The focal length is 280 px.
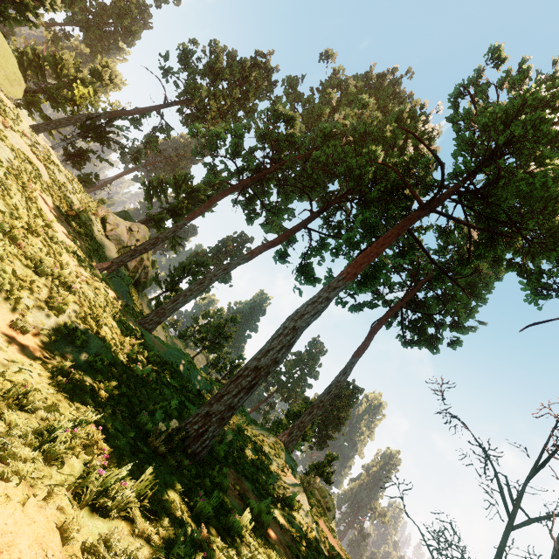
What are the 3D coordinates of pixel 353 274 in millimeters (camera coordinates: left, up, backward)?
(-2894, 188, -10961)

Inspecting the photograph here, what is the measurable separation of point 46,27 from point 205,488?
81971 mm

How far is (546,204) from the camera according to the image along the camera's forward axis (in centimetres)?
1140

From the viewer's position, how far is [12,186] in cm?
971

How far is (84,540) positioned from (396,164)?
20.1 metres

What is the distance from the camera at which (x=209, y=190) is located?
3003cm

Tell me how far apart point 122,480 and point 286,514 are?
7.34 meters

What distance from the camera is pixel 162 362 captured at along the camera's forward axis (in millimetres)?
13328

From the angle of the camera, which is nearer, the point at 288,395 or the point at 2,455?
the point at 2,455

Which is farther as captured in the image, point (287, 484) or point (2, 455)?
point (287, 484)

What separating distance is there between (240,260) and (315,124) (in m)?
30.8

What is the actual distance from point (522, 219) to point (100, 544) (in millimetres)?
17077

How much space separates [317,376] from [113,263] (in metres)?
64.2

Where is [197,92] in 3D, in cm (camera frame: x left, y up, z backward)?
(837, 1920, -2864)

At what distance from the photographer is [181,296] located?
16031mm

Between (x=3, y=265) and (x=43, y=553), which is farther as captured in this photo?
(x=3, y=265)

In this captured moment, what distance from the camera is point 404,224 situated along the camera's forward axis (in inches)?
517

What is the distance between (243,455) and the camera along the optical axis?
36.7ft

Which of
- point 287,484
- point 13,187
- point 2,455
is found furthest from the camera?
point 287,484

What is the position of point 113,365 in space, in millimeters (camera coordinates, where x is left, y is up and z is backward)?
(4981, -2576, -8367)

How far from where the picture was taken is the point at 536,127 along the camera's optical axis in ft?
32.3

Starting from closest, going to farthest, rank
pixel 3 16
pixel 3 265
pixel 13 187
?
pixel 3 265
pixel 13 187
pixel 3 16

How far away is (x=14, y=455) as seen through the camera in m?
3.42
